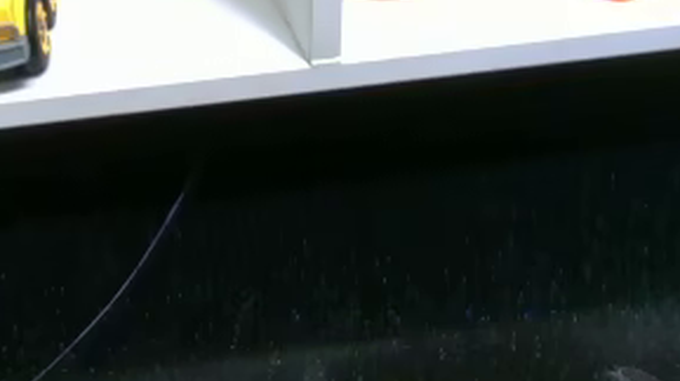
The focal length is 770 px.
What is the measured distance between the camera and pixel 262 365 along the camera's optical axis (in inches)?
11.66

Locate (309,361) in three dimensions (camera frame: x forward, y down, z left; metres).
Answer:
(0.301, 0.066, 0.013)

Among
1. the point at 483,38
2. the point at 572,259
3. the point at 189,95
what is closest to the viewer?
the point at 189,95

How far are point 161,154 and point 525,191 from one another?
7.35 inches

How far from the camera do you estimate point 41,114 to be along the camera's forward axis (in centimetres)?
28.0

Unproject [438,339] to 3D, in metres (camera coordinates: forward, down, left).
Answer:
(0.315, 0.059, -0.037)

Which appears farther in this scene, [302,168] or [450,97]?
[450,97]

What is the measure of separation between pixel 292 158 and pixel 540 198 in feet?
0.40

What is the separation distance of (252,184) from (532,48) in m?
0.15

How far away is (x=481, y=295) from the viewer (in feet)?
1.11

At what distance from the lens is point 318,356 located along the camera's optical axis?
11.94 inches

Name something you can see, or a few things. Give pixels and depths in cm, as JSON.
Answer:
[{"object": "white shelf", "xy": [149, 29], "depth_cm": 32.8}]

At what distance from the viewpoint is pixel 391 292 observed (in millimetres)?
335

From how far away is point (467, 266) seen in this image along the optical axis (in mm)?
351

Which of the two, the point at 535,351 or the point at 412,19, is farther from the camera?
the point at 412,19

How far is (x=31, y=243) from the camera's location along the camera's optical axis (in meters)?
0.34

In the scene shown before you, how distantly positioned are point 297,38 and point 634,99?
23.6cm

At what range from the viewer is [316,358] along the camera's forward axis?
0.30m
